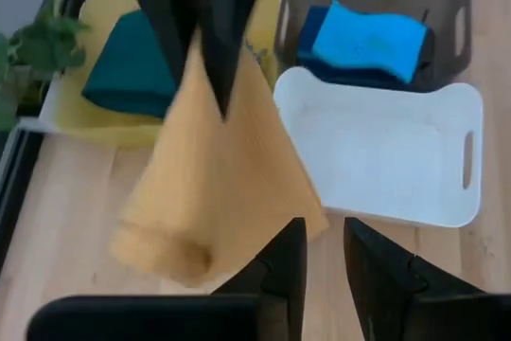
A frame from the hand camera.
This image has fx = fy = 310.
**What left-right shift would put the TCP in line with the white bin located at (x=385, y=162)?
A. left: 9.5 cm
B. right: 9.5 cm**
B.

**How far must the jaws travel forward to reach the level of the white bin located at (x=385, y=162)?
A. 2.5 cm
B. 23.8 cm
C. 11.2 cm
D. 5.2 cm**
B.

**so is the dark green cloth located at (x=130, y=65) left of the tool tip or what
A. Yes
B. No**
A.

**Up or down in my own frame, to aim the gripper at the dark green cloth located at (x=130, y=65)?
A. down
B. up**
B.

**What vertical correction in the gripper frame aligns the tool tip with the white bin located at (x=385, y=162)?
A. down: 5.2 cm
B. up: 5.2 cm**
A.

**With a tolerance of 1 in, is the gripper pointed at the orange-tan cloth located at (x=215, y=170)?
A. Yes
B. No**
B.

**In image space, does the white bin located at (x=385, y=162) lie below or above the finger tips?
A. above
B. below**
A.

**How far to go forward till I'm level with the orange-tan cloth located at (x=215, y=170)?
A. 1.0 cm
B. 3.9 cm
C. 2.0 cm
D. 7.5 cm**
B.

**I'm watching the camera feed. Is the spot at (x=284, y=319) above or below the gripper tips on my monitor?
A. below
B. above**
A.

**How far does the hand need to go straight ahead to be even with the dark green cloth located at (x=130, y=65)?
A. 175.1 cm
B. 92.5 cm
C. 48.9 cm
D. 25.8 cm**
D.

